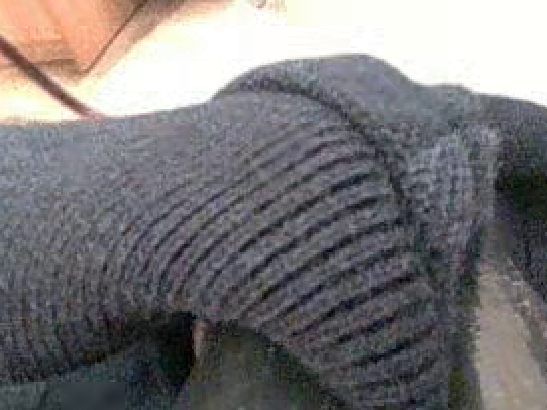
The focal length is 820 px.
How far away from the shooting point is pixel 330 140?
63 millimetres

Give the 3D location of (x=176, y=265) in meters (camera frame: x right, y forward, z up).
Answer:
(-0.008, 0.063, -0.005)

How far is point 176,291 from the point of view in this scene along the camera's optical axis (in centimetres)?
6.2

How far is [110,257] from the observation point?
0.218ft

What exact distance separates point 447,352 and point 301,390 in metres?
0.011

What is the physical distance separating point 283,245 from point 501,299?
0.064ft

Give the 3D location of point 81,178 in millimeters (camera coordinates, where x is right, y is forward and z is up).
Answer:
(-17, 71, 2)

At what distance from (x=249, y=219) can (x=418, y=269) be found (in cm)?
1.3

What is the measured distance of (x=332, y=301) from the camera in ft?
0.188

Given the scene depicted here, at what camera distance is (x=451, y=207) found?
6.2 centimetres

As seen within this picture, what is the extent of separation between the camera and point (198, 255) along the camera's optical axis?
0.061m

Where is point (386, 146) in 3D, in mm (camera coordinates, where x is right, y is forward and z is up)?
(9, 62, 4)

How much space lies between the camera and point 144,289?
0.213 ft

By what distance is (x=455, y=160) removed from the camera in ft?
0.206

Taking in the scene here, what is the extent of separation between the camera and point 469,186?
2.48 inches
